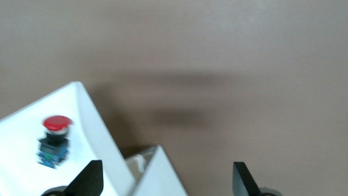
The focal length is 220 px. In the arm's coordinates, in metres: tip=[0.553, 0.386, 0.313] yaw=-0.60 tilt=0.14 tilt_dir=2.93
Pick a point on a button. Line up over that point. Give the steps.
Button: at (54, 138)
Spot straight below the gripper: (197, 89)
Gap right in the image ≈ -0.220 m
Gap up in the image ≈ -0.051 m
Image right, in the arm's axes = (cos(yaw), sin(yaw)) = (cos(-0.60), sin(-0.60)) = (0.825, -0.565)
Image up, in the arm's axes = (-sin(yaw), cos(yaw)) = (0.565, 0.825)
Move = gap right × image right + gap up × image up = -0.220 × (0.825, -0.565) + (-0.051) × (0.565, 0.825) = (-0.210, 0.082) m
Goal = tip + move = (0.553, 0.386) + (-0.210, 0.082) = (0.343, 0.468) m
Length of the move = √((-0.210)² + 0.082²) = 0.225 m
Already lined up (within 0.02 m)? 0.225 ≥ 0.02, so no
